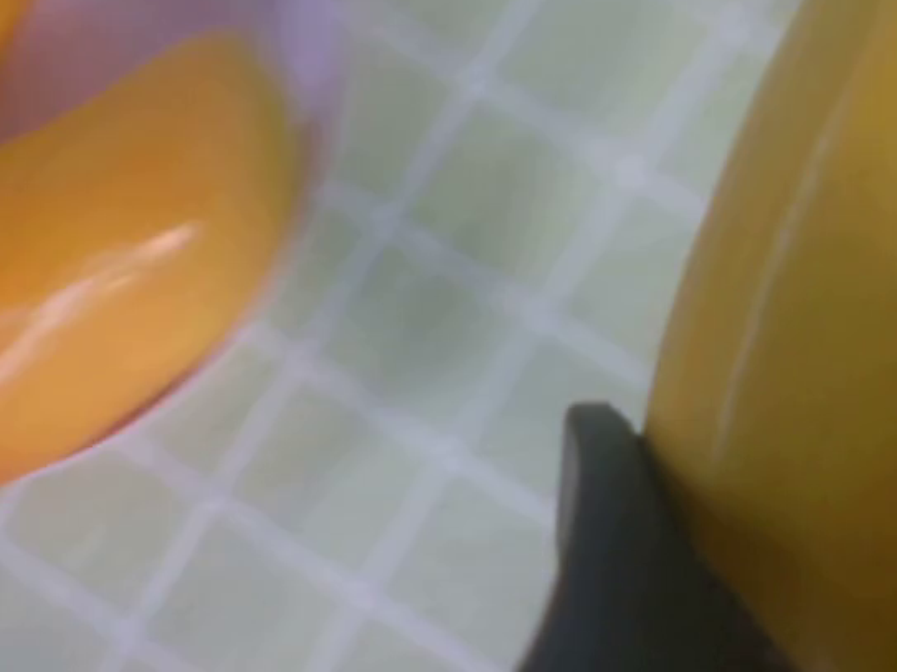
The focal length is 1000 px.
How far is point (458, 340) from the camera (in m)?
0.256
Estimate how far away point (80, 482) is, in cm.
26.9
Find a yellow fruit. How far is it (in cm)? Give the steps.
Pixel: (70, 271)
Endpoints: (1, 148), (143, 404)
Apparent size = √((143 − 1)² + (404 − 148)²) = 293 px
Physical size ≈ 6.3 cm
Depth = focal length × physical size ÷ apparent size = 1000 × 6.3 ÷ 293 = 21.5 cm
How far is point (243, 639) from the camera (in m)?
0.263
